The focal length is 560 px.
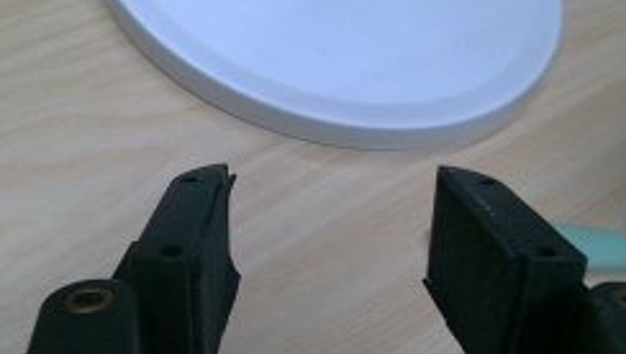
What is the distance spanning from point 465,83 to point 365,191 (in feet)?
0.21

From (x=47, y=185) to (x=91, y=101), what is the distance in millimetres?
35

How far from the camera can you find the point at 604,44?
272mm

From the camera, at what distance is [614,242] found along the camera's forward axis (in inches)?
8.08

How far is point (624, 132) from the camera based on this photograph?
243 millimetres

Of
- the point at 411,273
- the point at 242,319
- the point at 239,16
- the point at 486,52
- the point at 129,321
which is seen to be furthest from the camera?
the point at 486,52

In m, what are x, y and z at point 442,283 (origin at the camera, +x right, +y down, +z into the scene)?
(0.025, 0.020, 0.106)

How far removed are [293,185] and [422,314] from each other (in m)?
0.06

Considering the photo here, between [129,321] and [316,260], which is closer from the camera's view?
[129,321]

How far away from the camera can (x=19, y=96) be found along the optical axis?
18.4 centimetres

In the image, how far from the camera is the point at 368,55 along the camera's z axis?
21.7cm

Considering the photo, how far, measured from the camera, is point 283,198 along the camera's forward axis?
0.611ft

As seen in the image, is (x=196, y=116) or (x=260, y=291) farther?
(x=196, y=116)

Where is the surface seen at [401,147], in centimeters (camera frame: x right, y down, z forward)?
(3.2, -1.1, 20.7)

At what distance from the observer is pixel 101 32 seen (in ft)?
0.68

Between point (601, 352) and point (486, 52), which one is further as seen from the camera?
point (486, 52)

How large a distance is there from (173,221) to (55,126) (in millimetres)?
116

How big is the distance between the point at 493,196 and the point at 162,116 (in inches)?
5.06

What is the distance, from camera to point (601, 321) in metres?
0.07

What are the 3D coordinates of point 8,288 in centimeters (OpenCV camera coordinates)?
(-8.5, 3.1, 15.1)

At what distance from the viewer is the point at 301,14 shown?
0.722 feet

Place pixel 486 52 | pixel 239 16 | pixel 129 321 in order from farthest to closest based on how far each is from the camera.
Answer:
1. pixel 486 52
2. pixel 239 16
3. pixel 129 321
